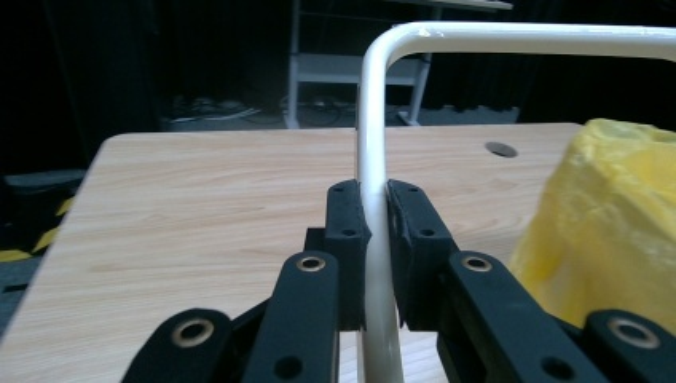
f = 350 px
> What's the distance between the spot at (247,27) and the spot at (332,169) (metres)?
My estimate is 1.621 metres.
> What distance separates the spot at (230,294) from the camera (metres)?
Roughly 0.270 metres.
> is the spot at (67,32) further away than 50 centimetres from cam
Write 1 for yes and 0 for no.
1
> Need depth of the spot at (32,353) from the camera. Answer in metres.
0.218 metres from the camera.
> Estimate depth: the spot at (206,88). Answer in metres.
1.974 metres.
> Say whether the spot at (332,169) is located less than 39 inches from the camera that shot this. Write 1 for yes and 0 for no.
1
